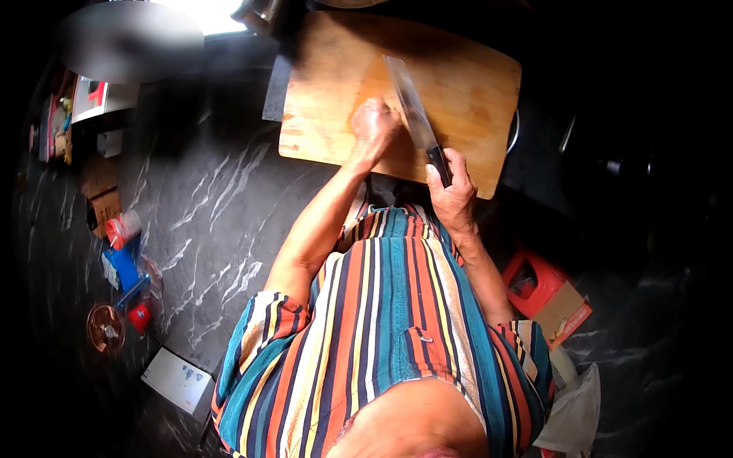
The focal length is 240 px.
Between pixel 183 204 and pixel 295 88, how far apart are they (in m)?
1.612

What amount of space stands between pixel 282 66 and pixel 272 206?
1.052 meters

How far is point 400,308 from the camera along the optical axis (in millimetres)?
236

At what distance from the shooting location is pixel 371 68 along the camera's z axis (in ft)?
1.147

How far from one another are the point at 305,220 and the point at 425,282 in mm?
179

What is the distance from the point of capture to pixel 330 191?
1.044 ft

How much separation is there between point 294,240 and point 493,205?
131.6cm

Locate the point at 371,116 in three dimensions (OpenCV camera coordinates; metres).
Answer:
(0.008, -0.164, 0.314)

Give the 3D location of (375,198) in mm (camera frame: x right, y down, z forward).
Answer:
(52, -170, 1272)

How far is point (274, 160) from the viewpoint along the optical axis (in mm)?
1192

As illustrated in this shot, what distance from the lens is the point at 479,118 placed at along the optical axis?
37.2 centimetres

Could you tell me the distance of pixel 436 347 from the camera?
0.639 feet

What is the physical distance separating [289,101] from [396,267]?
1.164 ft

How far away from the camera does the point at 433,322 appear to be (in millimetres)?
227

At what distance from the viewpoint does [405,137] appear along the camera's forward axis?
405 millimetres

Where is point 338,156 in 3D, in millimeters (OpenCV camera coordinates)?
(-50, -136, 422)

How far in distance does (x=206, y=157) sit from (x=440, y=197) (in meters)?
1.513

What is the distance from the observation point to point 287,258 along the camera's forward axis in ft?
0.980
